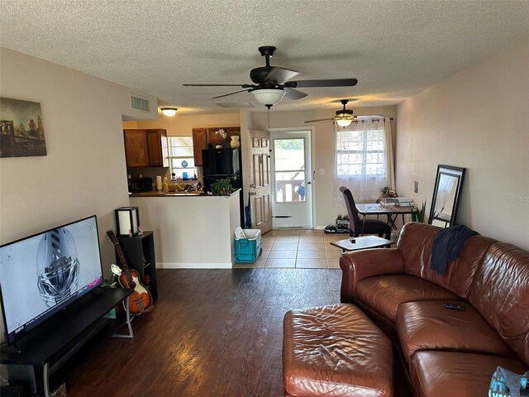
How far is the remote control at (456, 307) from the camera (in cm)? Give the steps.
Edges: (444, 305), (465, 308)
Physical size across the view ≈ 15.0 cm
Apparent size = sqrt((465 - 444)^2 + (308 - 305)^2) = 21 px
Focal length ≈ 370 px
Depth = focal length * physical size / apparent size = 370 * 15.0 / 21 = 264.3 cm
